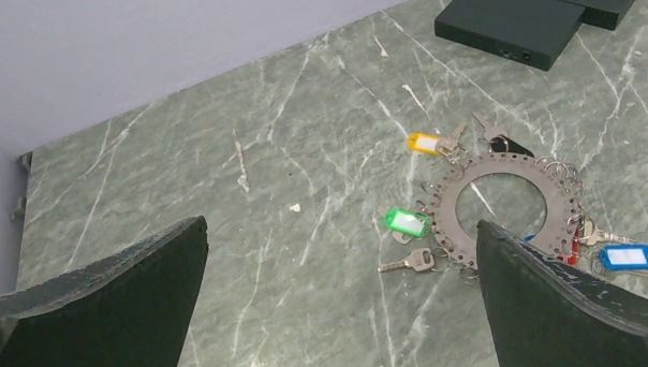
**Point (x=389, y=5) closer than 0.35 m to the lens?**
no

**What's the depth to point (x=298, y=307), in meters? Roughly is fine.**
The depth is 0.44 m.

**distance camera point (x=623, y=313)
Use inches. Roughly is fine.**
Looks like 3 in.

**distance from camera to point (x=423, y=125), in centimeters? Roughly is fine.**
53 cm or so.

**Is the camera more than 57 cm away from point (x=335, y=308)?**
no

